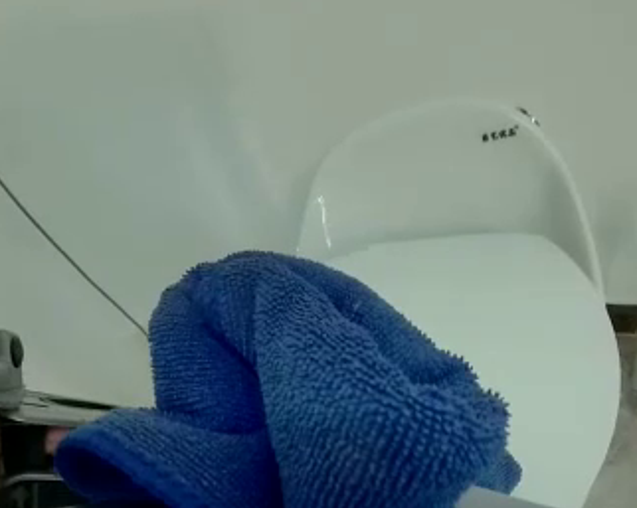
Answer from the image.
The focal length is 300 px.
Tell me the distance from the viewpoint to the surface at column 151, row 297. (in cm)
59.1 cm.
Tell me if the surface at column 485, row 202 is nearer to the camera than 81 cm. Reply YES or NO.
YES.
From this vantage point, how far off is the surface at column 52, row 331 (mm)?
491 mm.
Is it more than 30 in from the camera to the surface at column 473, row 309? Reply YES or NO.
NO.
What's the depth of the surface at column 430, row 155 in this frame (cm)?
41.6 cm.
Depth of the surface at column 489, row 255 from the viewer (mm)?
314 mm.
